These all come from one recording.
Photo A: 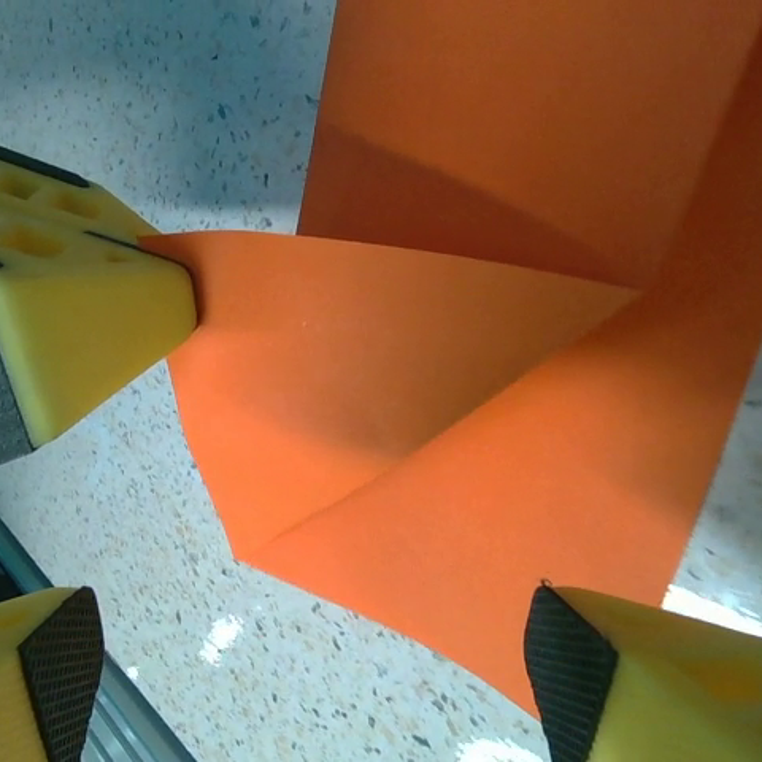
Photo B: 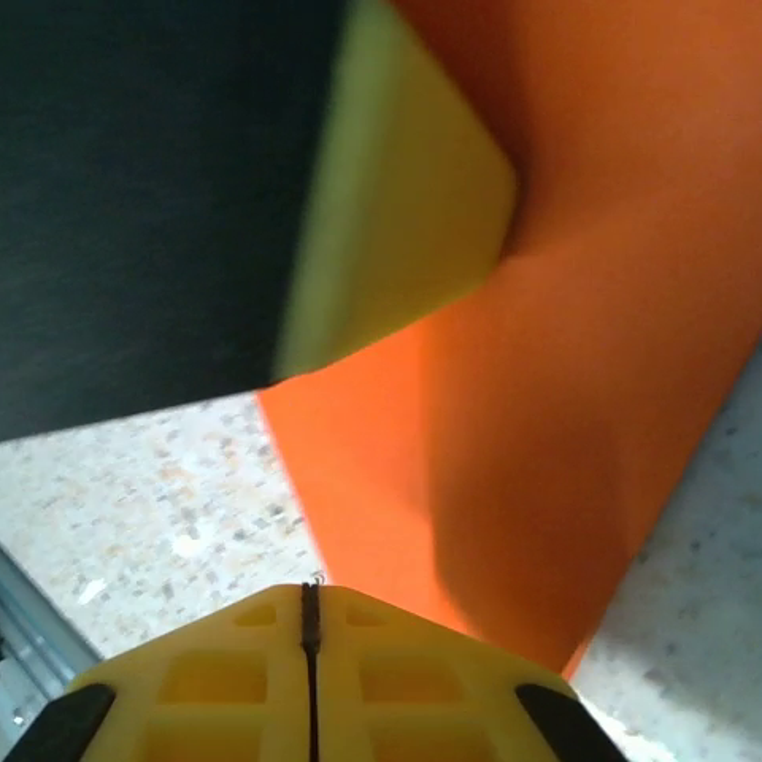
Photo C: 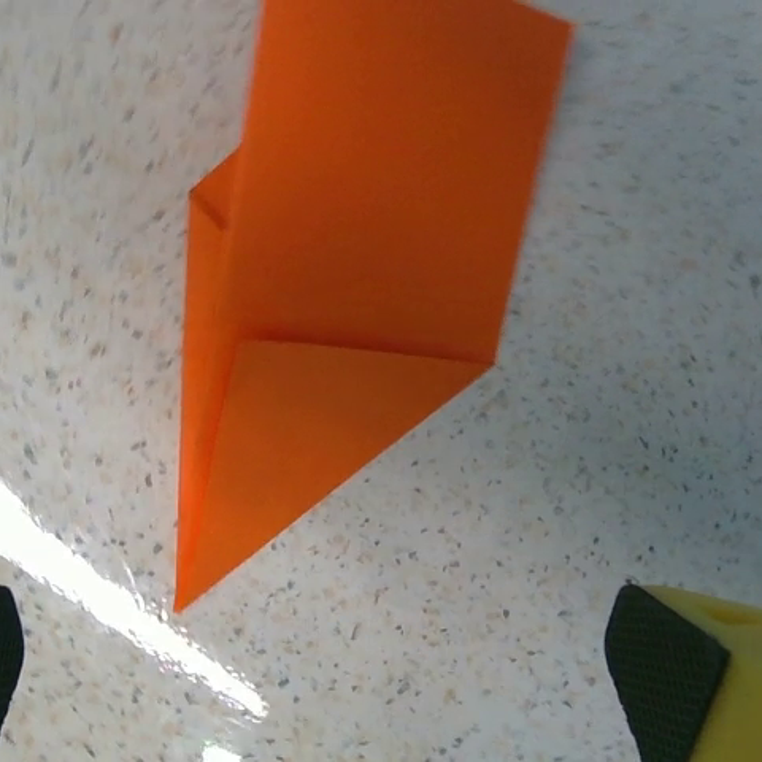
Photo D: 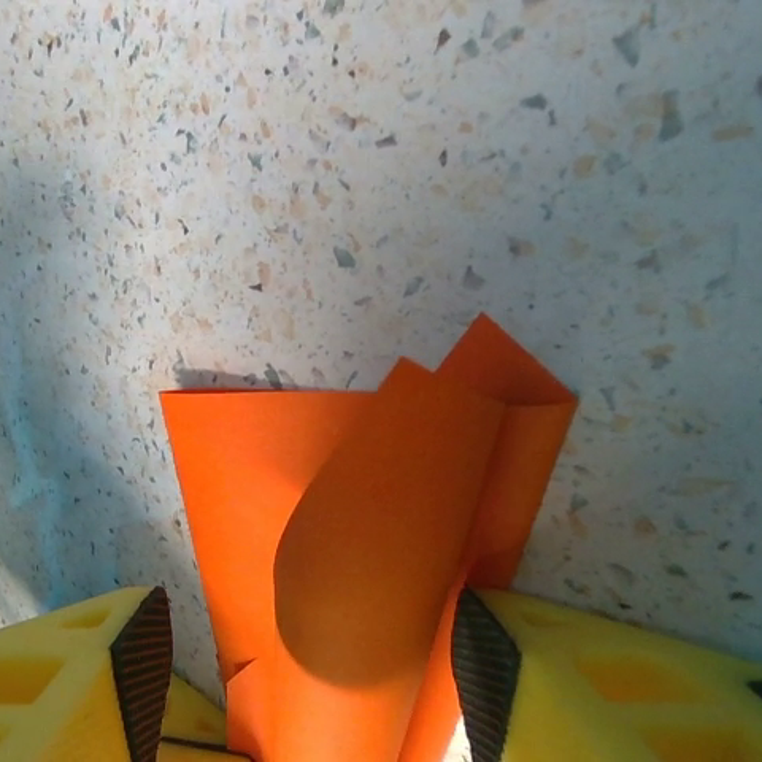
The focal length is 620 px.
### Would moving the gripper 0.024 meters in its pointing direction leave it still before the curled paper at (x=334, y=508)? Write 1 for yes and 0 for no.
0

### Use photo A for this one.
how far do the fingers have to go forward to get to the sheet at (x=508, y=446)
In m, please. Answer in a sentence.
Moving straight along its axis, the tool tip reaches the level of the sheet at (x=508, y=446) after 0.043 meters.

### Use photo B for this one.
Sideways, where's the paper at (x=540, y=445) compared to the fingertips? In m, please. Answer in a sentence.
To line the gripper up with the paper at (x=540, y=445), it needs to move 0.033 meters right.

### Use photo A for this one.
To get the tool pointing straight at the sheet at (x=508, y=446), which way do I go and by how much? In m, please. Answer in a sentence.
The sideways and vertical offset from the gripper's axis to the sheet at (x=508, y=446) is 0.041 meters right and 0.004 meters up.

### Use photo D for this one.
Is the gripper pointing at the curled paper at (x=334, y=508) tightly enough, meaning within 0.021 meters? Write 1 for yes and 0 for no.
1

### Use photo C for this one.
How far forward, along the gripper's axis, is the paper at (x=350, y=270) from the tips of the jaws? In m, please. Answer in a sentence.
The forward offset of the paper at (x=350, y=270) from the gripper's fingertips along the tool axis is 0.113 meters.

